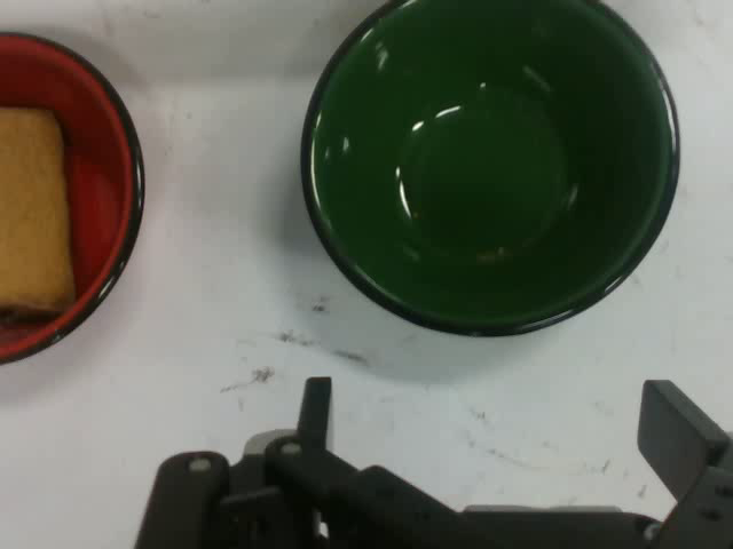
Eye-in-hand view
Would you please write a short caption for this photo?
A robot gripper hovers over a white surface holding two glossy, dark-rimmed bowls.
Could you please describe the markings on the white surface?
The white surface has scattered dark scuffs and smudges.
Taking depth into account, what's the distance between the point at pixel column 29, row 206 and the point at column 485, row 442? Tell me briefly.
I'd say 257 millimetres.
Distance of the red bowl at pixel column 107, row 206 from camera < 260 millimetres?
No
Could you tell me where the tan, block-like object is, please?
It is inside the red bowl on the left.
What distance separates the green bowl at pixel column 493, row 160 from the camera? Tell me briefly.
Around 348 millimetres.
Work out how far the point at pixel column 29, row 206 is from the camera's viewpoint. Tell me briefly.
It's 349 millimetres away.
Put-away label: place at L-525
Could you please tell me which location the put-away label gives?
L-525
